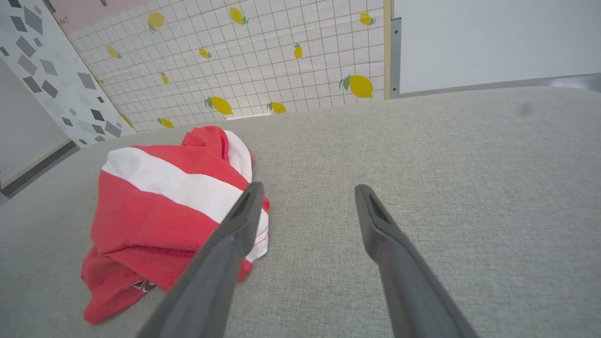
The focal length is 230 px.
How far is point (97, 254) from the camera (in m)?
0.187
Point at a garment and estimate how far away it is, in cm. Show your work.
Pixel: (172, 187)
Endpoints: (88, 287), (211, 126)
Size in pixels = √((211 - 88)² + (287 - 126)²) = 203 px
Real size ≈ 20.7 cm
Distance = focal length × real size / size in pixels = 230 × 20.7 / 203 = 23.5 cm
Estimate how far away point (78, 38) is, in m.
0.905
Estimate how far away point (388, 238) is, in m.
0.079
